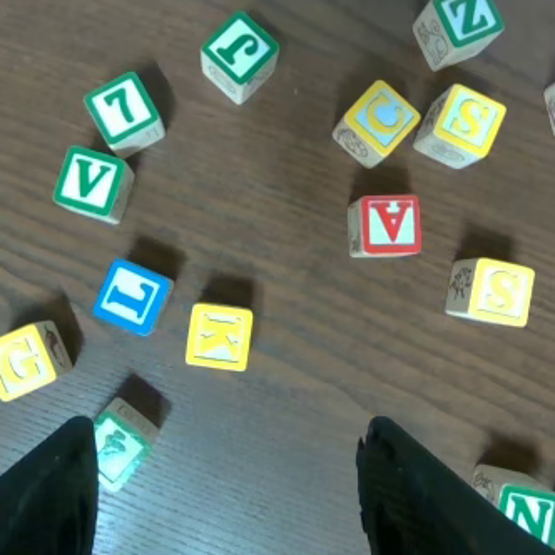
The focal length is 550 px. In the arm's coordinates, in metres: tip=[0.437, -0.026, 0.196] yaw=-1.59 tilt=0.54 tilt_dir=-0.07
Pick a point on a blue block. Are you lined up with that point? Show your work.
Blue block: at (132, 296)
Going straight down, the gripper lands at: (212, 356)
Gap right in the picture ~ -0.039 m
Gap up in the picture ~ 0.029 m
Picture right, in the arm's axes = (cos(yaw), sin(yaw)) = (cos(-1.59), sin(-1.59)) = (-0.019, -1.000)
Picture up, in the arm's axes = (-sin(yaw), cos(yaw)) = (1.000, -0.019)
Move = gap right * picture right + gap up * picture up = -0.039 * (-0.019, -1.000) + 0.029 * (1.000, -0.019) = (0.030, 0.038) m
New position = tip + move = (0.437, -0.026) + (0.030, 0.038) = (0.467, 0.012) m
Length of the move = sqrt(0.030**2 + 0.038**2) = 0.048 m
Lined up (within 0.02 m)? 0.048 >= 0.02, so no
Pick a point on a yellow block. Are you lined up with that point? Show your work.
Yellow block: at (223, 323)
Going straight down, the gripper lands at: (212, 356)
Gap right in the picture ~ 0.006 m
Gap up in the picture ~ 0.016 m
Picture right, in the arm's axes = (cos(yaw), sin(yaw)) = (cos(-1.59), sin(-1.59)) = (-0.019, -1.000)
Picture up, in the arm's axes = (-sin(yaw), cos(yaw)) = (1.000, -0.019)
Move = gap right * picture right + gap up * picture up = 0.006 * (-0.019, -1.000) + 0.016 * (1.000, -0.019) = (0.016, -0.006) m
New position = tip + move = (0.437, -0.026) + (0.016, -0.006) = (0.453, -0.032) m
Length of the move = sqrt(0.016**2 + (-0.006)**2) = 0.017 m
Lined up (within 0.02 m)? 0.017 < 0.02, so yes
